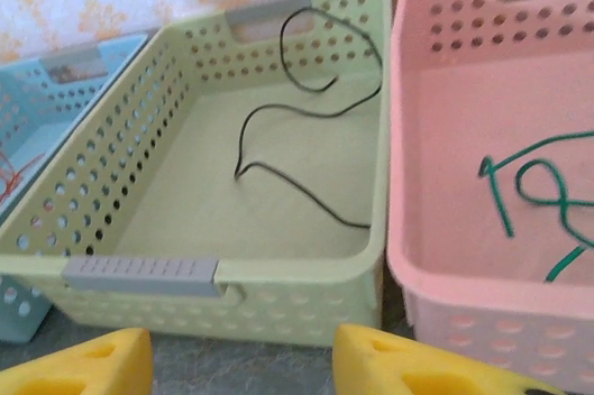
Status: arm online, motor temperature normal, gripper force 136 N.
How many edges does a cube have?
Twelve edges
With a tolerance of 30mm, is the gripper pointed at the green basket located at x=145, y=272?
no
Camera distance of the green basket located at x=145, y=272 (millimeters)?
The camera is 187mm from the green basket located at x=145, y=272.
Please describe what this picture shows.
Three plastic baskets in blue, green and pink sit side by side with wires or cords inside them, and two yellow gripper fingers show at the bottom edge.
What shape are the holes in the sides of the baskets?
Round
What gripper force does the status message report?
The reported gripper force is 136 N.
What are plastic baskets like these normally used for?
They are normally used for storing and sorting small items.
